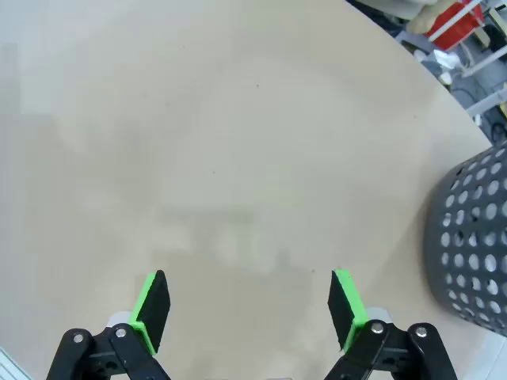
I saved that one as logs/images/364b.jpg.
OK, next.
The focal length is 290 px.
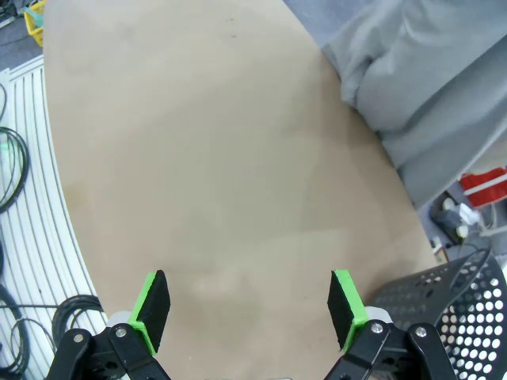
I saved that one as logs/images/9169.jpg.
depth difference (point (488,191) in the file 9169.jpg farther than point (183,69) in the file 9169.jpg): 113.2 centimetres
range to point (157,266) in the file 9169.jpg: 40.4 centimetres
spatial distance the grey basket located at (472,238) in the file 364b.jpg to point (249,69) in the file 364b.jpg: 26.7 centimetres
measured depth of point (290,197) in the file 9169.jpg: 48.1 centimetres
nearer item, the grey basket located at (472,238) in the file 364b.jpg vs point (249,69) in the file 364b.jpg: the grey basket located at (472,238) in the file 364b.jpg
